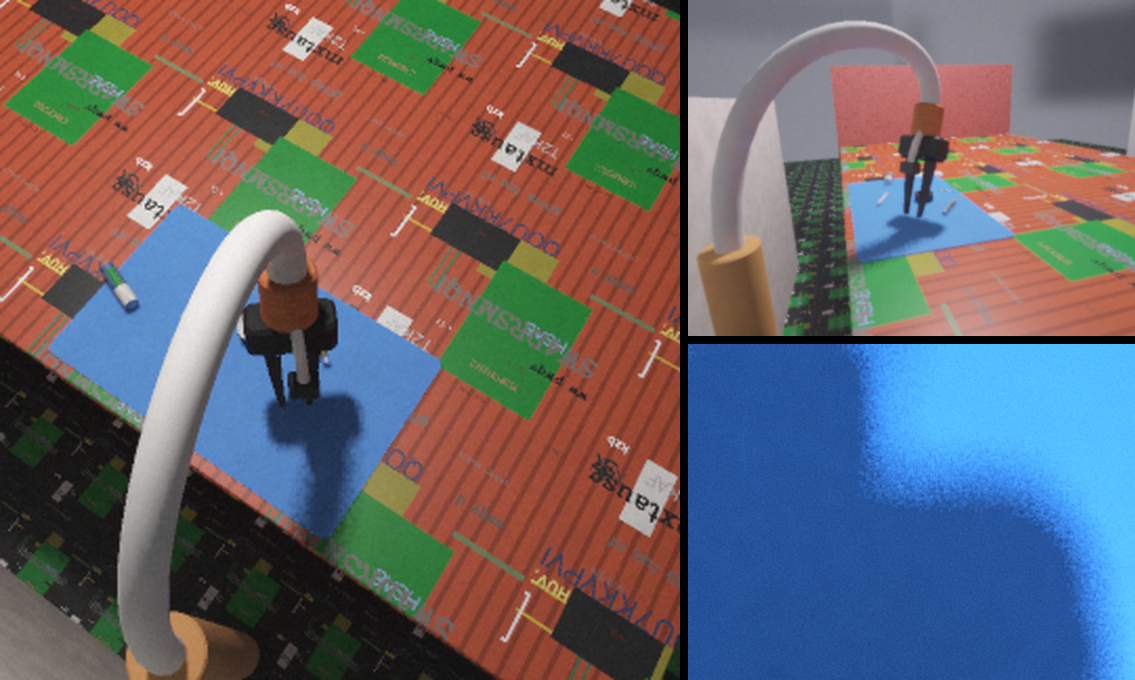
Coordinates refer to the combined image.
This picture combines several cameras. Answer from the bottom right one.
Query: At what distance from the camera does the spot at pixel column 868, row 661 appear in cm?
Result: 9.7
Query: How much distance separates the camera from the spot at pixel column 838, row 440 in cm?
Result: 10.9
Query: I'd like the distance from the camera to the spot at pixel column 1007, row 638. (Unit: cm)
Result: 10.1
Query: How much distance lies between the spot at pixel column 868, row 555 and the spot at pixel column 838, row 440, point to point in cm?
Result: 2.7
